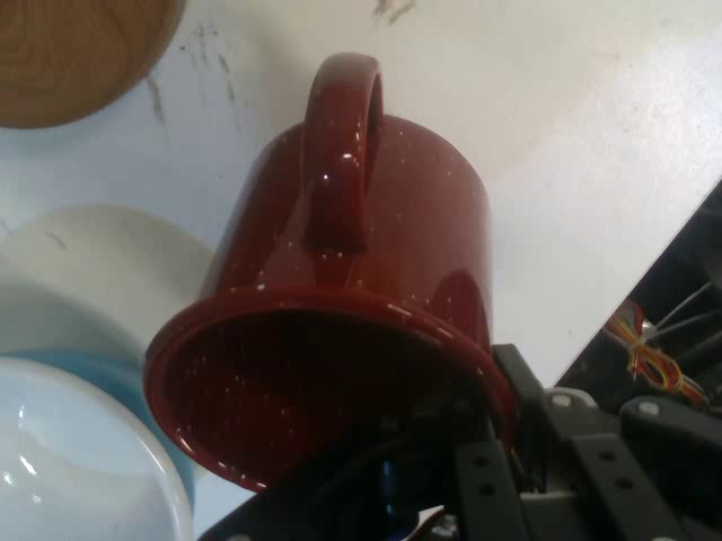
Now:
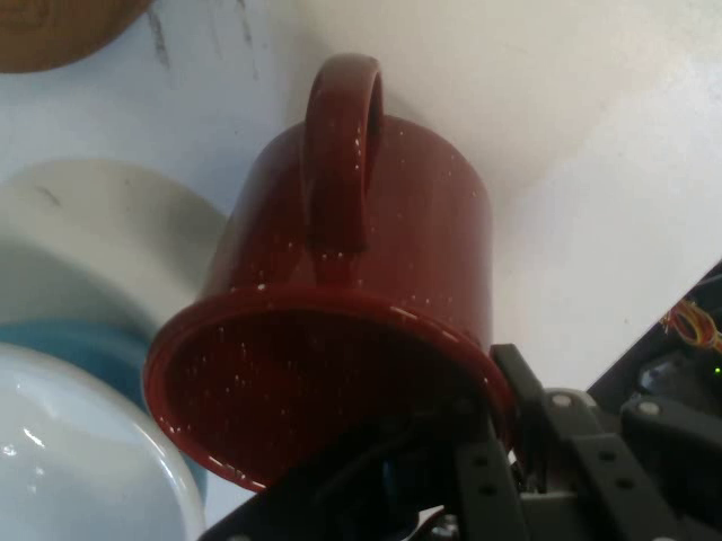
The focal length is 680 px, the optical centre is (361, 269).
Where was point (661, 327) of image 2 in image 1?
[630, 373]
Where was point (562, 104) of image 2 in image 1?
[496, 142]
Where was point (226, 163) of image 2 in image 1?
[212, 204]
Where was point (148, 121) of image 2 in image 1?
[145, 169]
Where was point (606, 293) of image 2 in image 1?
[549, 308]
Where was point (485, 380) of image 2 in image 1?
moved
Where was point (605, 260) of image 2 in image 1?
[545, 278]
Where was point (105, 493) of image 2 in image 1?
[99, 526]
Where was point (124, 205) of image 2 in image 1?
[123, 245]
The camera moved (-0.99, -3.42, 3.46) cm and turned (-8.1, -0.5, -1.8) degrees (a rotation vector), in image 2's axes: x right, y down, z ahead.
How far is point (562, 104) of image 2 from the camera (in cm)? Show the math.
Match in image 1: (496, 142)
Lens distortion: small
Corrected for the turn = (496, 142) rotated by (8.1, 0.5, 1.8) degrees = (513, 43)
Shift in y = 43 - 104 = -61 px
Pixels from centre = 43 - 269 = -226 px
Depth = (focal length × move down - pixels from centre × move ahead) / shift = (680 × (-3.42) - (-226) × 3.46) / (-61) = (-2325.6 - (-781.96)) / (-61) = -1543.64 / (-61) = 25.3 cm
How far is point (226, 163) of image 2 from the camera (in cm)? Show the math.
Match in image 1: (212, 204)
Lens distortion: small
Corrected for the turn = (212, 204) rotated by (8.1, 0.5, 1.8) degrees = (218, 101)
Shift in y = 101 - 163 = -62 px
Pixels from centre = 101 - 269 = -168 px
Depth = (focal length × move down - pixels from centre × move ahead) / shift = (680 × (-3.42) - (-168) × 3.46) / (-62) = (-2325.6 - (-581.28)) / (-62) = -1744.32 / (-62) = 28.1 cm
